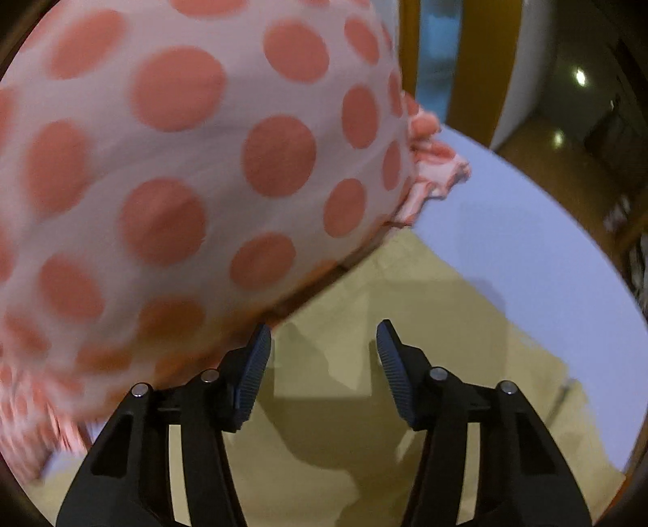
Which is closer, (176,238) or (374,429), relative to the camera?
(176,238)

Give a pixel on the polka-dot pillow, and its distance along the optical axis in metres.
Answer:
(170, 174), 0.063 metres

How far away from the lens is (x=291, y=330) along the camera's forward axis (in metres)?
0.142

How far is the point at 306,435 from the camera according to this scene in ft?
0.372

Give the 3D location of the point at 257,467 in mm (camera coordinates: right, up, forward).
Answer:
(-36, -112, 101)

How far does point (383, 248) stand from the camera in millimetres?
167

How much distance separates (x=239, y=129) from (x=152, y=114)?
0.030 m

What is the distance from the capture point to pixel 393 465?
10.0 centimetres

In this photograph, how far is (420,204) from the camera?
0.185 metres

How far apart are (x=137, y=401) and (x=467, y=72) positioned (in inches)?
57.25

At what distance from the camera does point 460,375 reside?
12.4 cm

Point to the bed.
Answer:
(547, 243)

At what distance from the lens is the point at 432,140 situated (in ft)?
0.718

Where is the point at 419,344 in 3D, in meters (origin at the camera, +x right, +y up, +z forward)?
(0.058, -0.048, 0.137)

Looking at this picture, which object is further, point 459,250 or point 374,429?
point 459,250

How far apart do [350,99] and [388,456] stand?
179 mm

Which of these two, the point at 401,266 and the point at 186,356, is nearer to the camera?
the point at 186,356

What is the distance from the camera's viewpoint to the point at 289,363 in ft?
0.442

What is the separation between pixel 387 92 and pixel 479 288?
0.472ft
